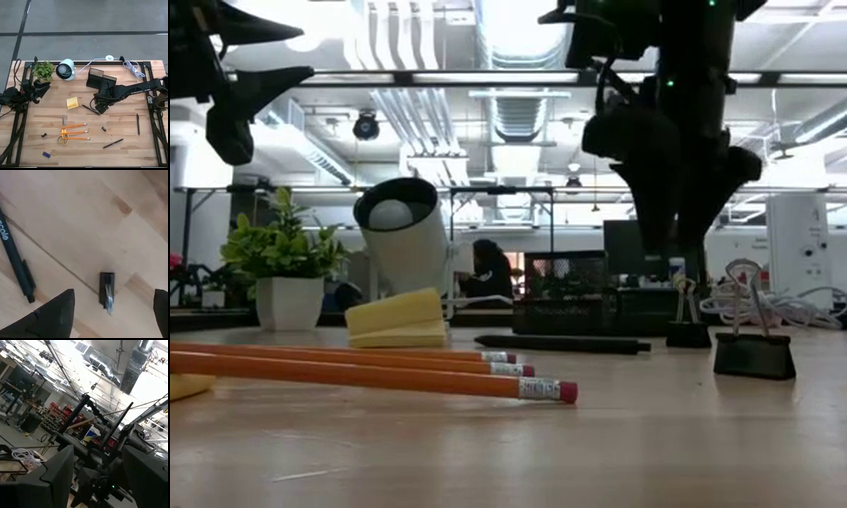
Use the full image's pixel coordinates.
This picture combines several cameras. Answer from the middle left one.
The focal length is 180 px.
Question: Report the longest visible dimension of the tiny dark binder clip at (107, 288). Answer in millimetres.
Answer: 38 mm

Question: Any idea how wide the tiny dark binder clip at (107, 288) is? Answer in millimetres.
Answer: 16 mm

